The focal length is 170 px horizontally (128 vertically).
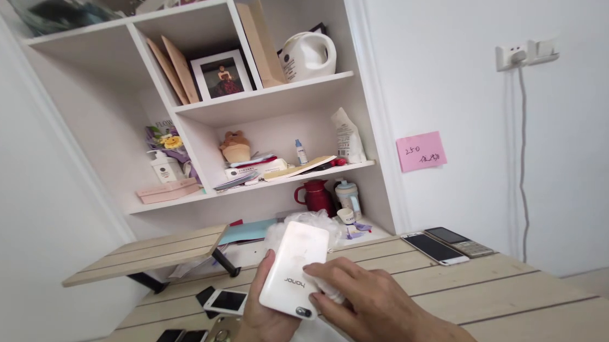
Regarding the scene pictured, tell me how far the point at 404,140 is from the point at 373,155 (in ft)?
0.33

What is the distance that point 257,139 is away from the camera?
0.84 m

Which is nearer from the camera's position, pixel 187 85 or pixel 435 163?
pixel 187 85

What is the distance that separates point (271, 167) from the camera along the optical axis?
73.8cm

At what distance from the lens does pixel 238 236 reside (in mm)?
796

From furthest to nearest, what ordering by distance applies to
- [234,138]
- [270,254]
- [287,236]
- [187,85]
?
[234,138] → [187,85] → [287,236] → [270,254]

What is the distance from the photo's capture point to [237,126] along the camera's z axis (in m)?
0.80

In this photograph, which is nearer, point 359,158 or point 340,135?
point 359,158

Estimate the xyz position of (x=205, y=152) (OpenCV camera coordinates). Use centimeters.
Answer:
(-35.8, -9.0, 58.9)

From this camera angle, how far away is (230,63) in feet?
1.83

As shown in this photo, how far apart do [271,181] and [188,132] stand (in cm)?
33.7

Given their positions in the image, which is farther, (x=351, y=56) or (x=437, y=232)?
(x=437, y=232)

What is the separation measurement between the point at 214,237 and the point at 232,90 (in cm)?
60.8

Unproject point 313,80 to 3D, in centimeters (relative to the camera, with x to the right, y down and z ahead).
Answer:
(2.3, -35.1, 51.7)

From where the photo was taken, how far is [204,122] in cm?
72.6

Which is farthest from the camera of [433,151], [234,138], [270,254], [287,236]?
[234,138]

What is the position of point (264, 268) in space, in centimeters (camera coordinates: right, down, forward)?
(-5.8, 18.6, 23.9)

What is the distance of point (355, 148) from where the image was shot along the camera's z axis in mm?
587

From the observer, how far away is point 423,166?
60.4cm

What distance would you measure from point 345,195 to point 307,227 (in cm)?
49.9

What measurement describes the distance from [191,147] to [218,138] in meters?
0.29

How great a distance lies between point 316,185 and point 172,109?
0.66 meters

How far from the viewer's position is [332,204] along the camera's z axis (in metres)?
0.88
